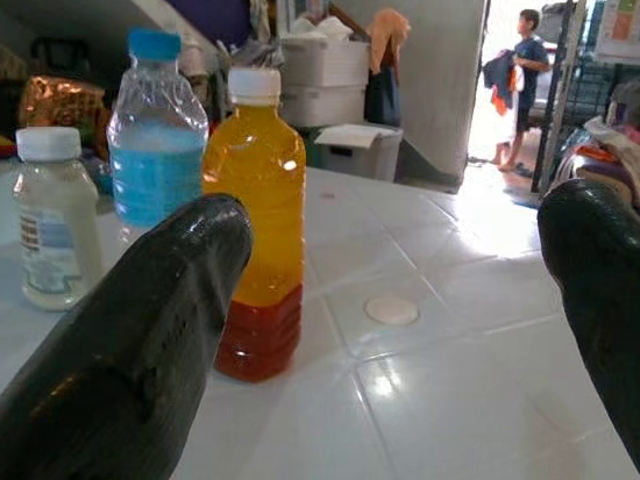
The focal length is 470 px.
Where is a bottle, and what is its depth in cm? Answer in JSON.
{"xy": [254, 157], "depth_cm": 26.1}
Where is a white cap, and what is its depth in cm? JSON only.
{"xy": [40, 143], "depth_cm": 32.6}
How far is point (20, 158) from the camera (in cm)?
32.6
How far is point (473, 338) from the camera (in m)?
0.378
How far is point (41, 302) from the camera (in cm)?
34.4
